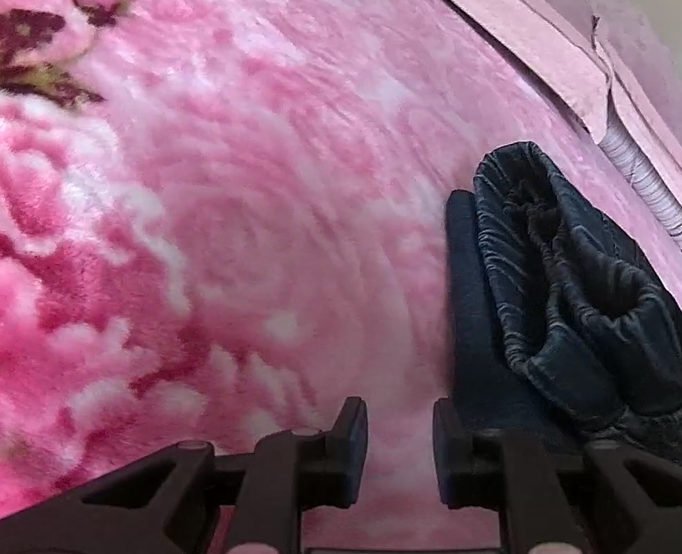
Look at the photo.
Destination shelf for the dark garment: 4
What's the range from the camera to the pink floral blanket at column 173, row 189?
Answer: approximately 7.2 inches
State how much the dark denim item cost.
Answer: Can't tell from the photo
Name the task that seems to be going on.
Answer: Handling or folding clothes
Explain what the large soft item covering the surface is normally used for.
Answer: It is normally used to keep someone warm in bed.
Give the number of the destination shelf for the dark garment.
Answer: Shelf 4
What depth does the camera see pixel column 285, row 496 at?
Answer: approximately 3.0 inches
